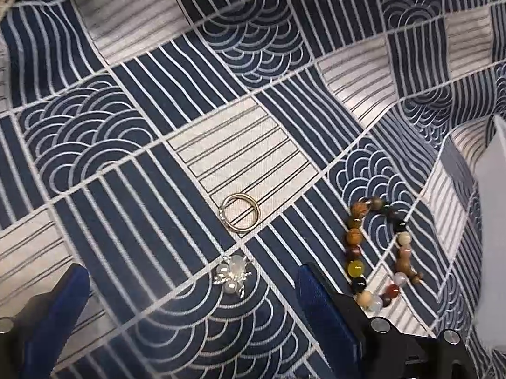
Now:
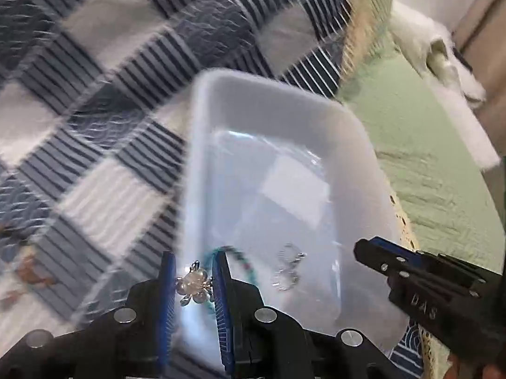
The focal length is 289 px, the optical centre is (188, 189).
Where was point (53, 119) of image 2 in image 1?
[396, 96]
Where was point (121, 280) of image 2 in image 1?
[452, 284]
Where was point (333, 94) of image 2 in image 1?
out of view
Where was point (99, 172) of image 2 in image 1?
[437, 172]
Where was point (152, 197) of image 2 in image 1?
[461, 210]
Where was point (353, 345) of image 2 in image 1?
on the gripper
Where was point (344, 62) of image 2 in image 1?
out of view
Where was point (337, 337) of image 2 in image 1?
on the gripper
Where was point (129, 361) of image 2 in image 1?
on the gripper
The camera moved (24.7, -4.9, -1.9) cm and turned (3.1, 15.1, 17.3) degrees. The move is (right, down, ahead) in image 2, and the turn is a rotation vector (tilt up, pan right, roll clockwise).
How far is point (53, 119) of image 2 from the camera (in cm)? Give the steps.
Match in image 1: (396, 96)
Lens distortion: too large to triangulate
Depth ≈ 27.9 cm
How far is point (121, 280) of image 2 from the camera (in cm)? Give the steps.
Match in image 1: (452, 284)
Lens distortion: too large to triangulate
Depth ≈ 22.6 cm
